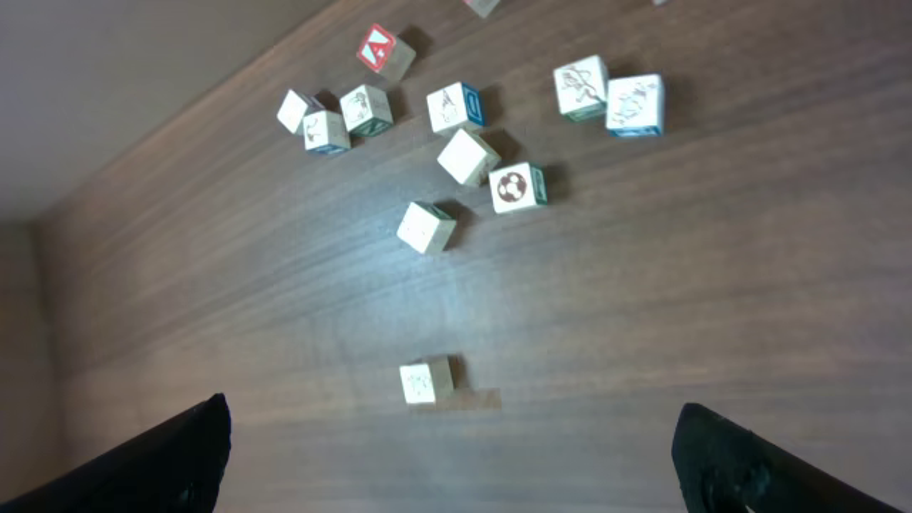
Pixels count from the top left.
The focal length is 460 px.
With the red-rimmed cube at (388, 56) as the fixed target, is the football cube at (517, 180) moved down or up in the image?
up
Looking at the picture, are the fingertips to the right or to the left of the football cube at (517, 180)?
left
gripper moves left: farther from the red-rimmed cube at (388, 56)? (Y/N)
N
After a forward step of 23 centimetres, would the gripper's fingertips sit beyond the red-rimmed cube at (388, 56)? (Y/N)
N
